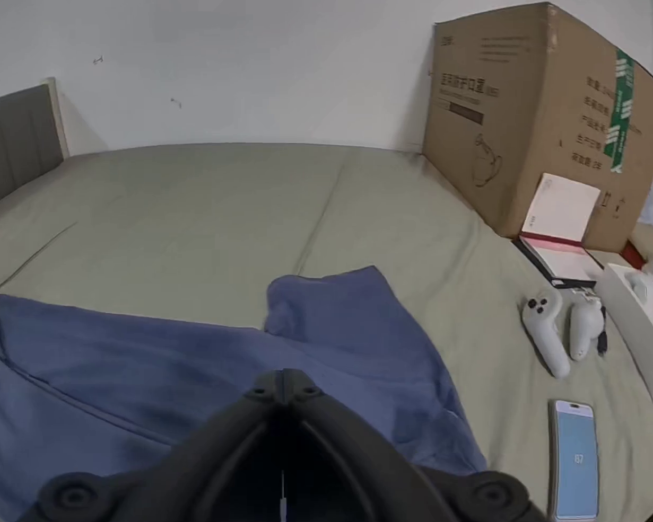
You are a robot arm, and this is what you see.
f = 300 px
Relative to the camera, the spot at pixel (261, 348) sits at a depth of 28.9 cm.
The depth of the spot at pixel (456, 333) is 35.5 cm.
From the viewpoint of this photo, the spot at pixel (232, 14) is 74.4 cm away.
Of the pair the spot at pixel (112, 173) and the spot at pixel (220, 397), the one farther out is the spot at pixel (112, 173).
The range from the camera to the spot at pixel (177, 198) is 59.0 cm.
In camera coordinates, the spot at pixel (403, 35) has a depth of 82.6 cm.
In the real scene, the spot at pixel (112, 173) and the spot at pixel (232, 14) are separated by 66.6 cm, point to point.
